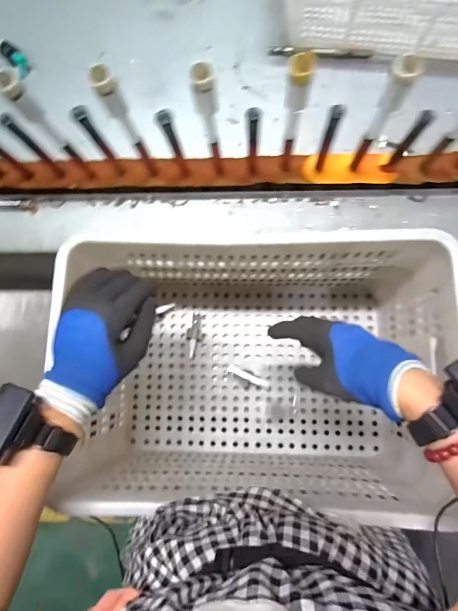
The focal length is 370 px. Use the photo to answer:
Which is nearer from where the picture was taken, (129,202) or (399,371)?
(399,371)

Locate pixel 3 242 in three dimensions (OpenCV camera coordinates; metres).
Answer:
(-0.386, -0.109, 0.633)

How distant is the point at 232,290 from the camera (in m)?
0.754

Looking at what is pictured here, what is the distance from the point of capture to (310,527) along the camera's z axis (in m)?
0.345

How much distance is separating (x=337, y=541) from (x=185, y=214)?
1.590ft

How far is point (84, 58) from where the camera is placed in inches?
26.05

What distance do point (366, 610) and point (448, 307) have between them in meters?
0.373

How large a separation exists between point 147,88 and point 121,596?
27.17 inches

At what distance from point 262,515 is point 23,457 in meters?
0.243

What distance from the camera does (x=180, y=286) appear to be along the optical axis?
76.0 cm

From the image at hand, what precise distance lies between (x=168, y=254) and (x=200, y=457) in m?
0.364

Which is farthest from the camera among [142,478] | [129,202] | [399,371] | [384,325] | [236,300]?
[236,300]

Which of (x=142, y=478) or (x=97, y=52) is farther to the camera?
(x=97, y=52)

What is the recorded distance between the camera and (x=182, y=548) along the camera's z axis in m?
0.348

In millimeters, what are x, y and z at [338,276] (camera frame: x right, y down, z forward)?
(190, -51, 643)

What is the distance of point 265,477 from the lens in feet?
1.763

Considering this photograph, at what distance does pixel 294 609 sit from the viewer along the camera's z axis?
0.221 m

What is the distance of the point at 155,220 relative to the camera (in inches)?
23.95

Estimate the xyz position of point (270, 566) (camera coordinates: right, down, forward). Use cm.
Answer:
(3.0, 18.6, 26.3)

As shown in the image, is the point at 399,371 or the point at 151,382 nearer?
the point at 399,371

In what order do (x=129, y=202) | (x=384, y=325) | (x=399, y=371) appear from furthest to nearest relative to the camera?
(x=384, y=325), (x=129, y=202), (x=399, y=371)

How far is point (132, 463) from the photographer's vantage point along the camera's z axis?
614mm

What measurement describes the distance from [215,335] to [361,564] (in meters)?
0.475
